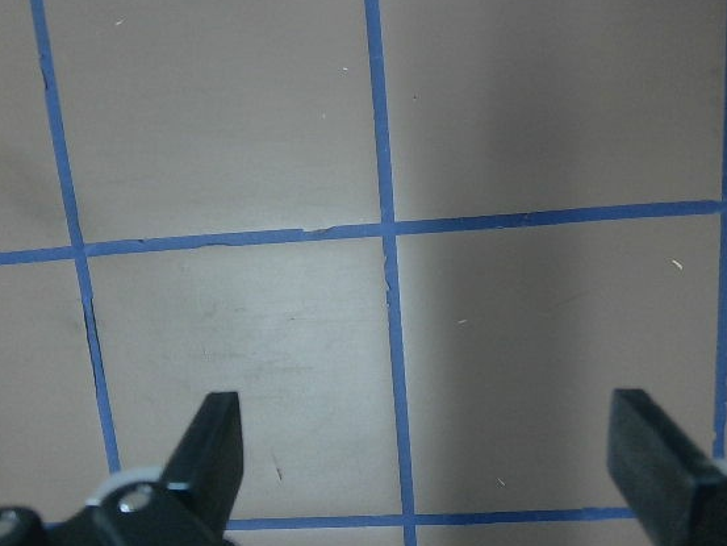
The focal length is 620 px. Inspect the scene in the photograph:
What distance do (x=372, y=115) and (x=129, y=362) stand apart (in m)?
0.271

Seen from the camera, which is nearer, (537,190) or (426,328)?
(537,190)

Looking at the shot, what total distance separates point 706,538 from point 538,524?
44.5cm

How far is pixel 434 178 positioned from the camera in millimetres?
438

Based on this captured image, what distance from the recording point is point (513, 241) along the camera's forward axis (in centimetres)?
44.3

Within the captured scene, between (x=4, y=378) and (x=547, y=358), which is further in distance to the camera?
(x=4, y=378)

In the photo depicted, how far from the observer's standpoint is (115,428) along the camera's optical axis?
1.667 feet

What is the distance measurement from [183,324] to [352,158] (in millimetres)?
184

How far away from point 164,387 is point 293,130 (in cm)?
22.7

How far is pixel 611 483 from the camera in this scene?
18.78 inches

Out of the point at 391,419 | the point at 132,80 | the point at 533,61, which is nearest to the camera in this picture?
the point at 533,61

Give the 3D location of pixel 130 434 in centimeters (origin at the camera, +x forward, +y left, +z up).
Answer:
(50.8, 18.9, -13.1)

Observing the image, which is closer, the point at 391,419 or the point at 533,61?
the point at 533,61

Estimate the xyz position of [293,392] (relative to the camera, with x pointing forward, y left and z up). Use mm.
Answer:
(486, 54, -94)

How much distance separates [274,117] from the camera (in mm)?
440

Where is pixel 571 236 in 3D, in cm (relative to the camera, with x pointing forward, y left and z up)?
(43.8, -14.9, 2.6)

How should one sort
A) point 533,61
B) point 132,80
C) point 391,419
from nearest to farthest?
1. point 533,61
2. point 132,80
3. point 391,419

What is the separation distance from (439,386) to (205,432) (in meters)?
0.364

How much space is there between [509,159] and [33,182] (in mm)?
354

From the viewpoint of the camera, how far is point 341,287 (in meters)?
0.463

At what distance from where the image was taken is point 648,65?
407mm

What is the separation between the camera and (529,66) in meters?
0.415

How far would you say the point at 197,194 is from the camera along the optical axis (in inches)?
18.02
